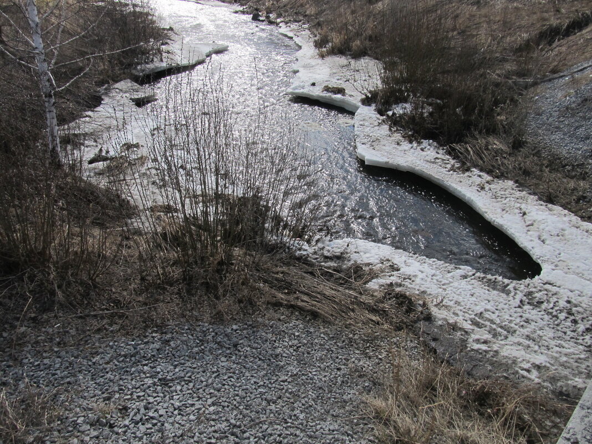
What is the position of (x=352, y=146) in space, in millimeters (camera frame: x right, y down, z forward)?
(1081, -1448, 8328)

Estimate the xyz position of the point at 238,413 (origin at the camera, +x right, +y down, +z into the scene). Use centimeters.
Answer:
(-39, 131, 297)

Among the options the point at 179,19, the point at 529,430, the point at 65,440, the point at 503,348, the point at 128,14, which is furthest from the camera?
the point at 179,19

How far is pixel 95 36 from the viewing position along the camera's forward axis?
9.38 meters

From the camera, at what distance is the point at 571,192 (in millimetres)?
6363

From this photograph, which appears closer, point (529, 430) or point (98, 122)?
point (529, 430)

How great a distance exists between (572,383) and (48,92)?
21.7 feet

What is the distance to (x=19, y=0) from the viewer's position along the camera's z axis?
18.7ft

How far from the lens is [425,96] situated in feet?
29.3

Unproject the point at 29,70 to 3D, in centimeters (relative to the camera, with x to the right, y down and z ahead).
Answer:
(-440, -250, 715)

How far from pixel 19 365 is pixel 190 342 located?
3.92 ft

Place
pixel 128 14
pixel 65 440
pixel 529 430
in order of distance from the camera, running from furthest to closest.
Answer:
pixel 128 14
pixel 529 430
pixel 65 440

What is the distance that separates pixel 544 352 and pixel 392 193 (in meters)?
3.45

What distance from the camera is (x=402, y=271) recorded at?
195 inches

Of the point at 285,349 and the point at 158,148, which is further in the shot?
the point at 158,148

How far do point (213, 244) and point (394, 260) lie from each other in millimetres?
2189

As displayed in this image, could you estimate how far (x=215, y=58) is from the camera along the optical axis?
12.8m

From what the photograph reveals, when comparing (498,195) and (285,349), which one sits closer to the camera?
(285,349)

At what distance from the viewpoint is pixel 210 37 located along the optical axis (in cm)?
1476

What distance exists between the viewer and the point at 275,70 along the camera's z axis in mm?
11914

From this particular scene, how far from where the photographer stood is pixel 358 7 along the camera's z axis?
51.7 feet

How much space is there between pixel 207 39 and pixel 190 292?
12713 mm

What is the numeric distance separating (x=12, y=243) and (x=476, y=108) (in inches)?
297
